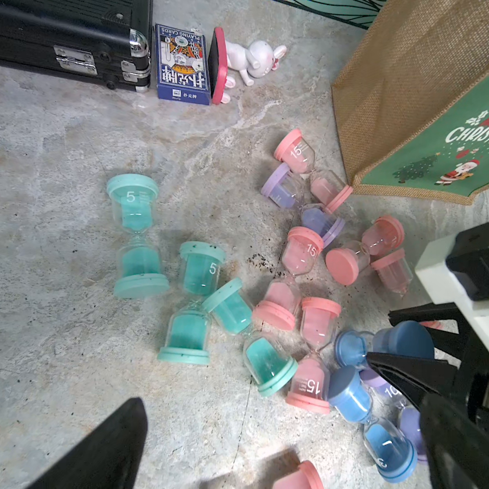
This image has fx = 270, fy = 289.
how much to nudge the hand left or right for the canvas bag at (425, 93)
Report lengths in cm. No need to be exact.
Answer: 15 cm right
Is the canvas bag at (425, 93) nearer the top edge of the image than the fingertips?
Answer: Yes
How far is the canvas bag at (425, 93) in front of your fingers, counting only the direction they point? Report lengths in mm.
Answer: Around 255 mm
